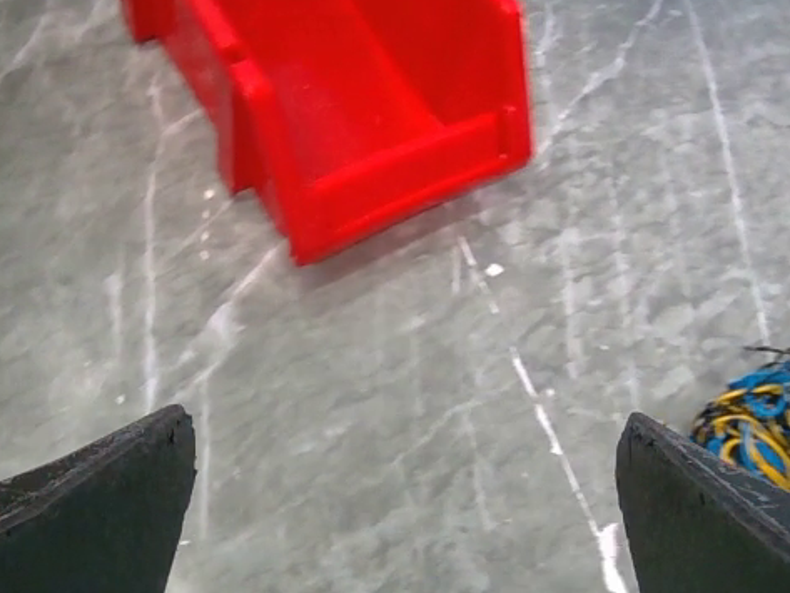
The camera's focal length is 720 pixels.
Q1. The red bin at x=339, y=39 sideways from the fingers: how far in inches? Reply in plain English.
A1. For the red bin: 1.7 in left.

Q2. I need the approach-axis distance from the fingertips to the red bin. In inches, please. Reply in plain English.
A2. I'd say 10.2 in.

